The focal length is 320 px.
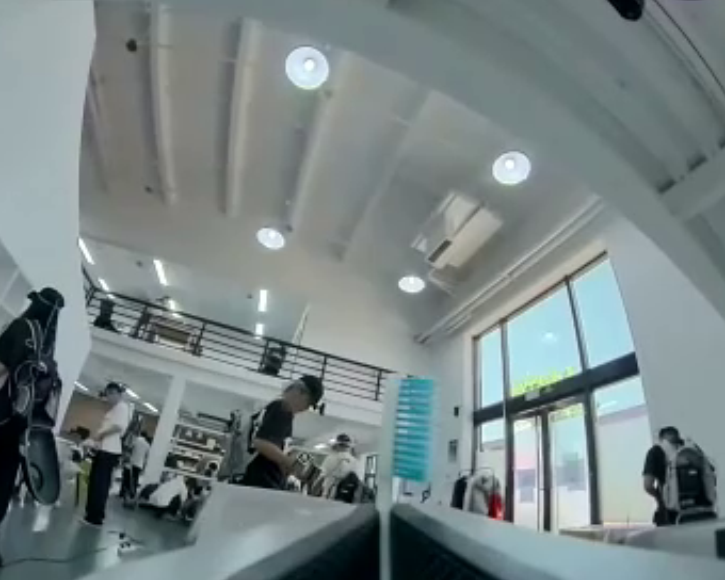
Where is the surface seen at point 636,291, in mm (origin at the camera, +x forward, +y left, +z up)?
(3159, -3252, 99)

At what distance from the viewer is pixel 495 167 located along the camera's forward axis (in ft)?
13.34

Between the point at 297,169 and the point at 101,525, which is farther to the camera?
the point at 297,169

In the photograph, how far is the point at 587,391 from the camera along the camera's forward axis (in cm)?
355.6

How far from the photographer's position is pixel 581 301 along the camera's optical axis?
4.22 metres

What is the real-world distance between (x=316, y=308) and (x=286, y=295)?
702 millimetres

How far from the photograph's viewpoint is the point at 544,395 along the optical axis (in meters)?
4.19

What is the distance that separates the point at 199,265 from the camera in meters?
6.51

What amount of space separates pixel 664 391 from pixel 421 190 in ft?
14.93

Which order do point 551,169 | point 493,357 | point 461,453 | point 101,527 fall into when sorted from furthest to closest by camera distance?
1. point 493,357
2. point 461,453
3. point 551,169
4. point 101,527

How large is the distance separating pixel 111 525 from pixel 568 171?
498.0 cm

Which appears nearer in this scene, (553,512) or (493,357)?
(553,512)

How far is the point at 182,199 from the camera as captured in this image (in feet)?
22.32

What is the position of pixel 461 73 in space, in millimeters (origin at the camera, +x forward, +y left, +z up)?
(1125, -367, 843)

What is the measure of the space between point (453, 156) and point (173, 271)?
6234mm

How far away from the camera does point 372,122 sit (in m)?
4.84

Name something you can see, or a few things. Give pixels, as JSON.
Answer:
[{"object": "teal toothbrush", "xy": [408, 429]}]

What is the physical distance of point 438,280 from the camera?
20.135 feet
